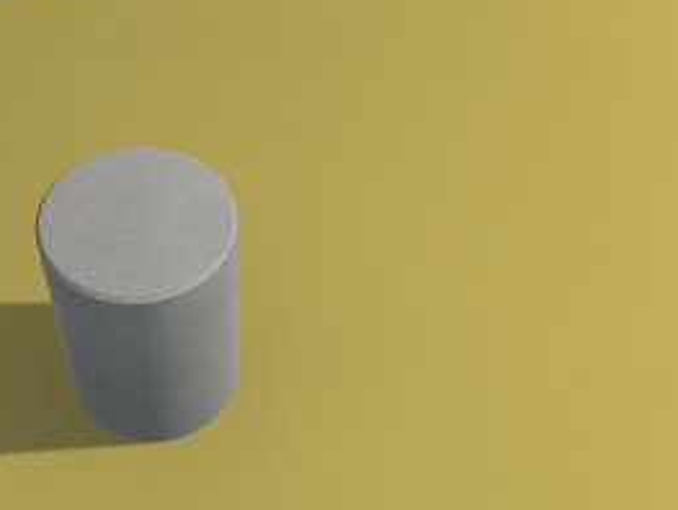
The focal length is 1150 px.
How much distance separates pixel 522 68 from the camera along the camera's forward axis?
10.90 inches

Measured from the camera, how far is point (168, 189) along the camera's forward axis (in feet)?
0.615

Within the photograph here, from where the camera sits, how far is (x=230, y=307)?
7.62 inches

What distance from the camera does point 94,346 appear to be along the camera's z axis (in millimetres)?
186

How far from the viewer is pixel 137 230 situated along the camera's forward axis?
18.2cm

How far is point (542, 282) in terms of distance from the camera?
0.239 metres

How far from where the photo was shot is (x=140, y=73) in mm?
268

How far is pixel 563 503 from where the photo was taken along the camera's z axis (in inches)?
8.19
